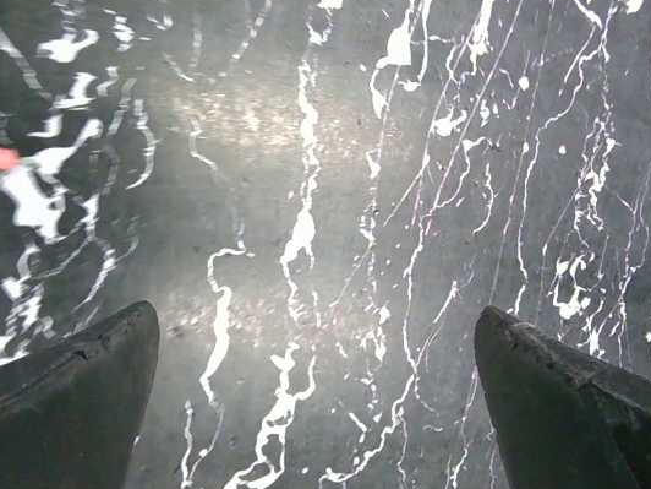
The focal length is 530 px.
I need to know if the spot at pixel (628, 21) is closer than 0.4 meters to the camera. yes
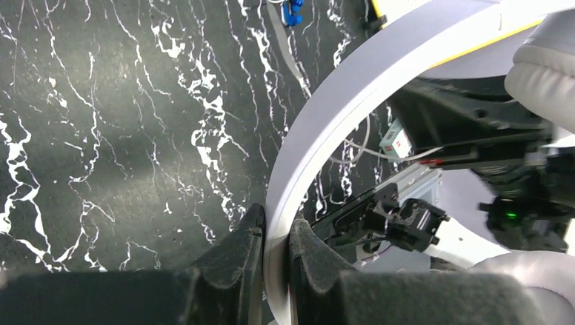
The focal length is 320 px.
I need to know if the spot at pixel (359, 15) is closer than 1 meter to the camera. yes
